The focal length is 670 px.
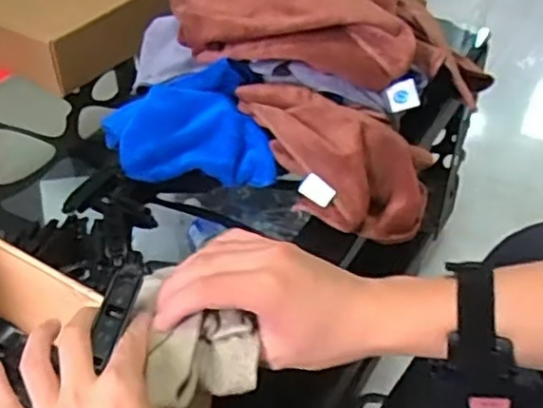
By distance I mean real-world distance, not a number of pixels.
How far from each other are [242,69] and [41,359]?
431 millimetres

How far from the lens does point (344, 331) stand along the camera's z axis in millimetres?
415

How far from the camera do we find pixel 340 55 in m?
0.719

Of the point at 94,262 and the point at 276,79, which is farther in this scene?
the point at 276,79

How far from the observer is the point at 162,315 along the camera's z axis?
421 mm

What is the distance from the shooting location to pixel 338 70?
73.1 centimetres

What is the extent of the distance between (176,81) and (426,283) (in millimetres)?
428

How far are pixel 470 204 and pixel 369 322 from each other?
111.4cm

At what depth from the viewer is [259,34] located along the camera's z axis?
702mm

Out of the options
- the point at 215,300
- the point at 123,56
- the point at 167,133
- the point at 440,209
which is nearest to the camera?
the point at 215,300

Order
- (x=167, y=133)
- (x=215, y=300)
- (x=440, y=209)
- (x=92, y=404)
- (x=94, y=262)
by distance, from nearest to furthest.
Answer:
(x=92, y=404) < (x=215, y=300) < (x=94, y=262) < (x=167, y=133) < (x=440, y=209)

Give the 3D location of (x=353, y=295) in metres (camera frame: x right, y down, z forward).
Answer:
(0.051, 0.057, 0.422)

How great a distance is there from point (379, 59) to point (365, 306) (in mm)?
381

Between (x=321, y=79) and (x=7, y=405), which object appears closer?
(x=7, y=405)

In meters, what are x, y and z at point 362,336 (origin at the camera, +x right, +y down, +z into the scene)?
(0.055, 0.081, 0.418)

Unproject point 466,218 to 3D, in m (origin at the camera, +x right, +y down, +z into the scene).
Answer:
(0.409, 0.030, 1.452)

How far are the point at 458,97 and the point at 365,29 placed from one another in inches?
8.66

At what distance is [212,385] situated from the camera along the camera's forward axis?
42.0 centimetres

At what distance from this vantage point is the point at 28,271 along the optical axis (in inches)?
20.81

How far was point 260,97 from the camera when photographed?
0.726 m

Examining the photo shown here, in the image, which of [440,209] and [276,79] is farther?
[440,209]

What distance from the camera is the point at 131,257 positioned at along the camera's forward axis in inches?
25.81

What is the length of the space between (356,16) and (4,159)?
0.504 metres
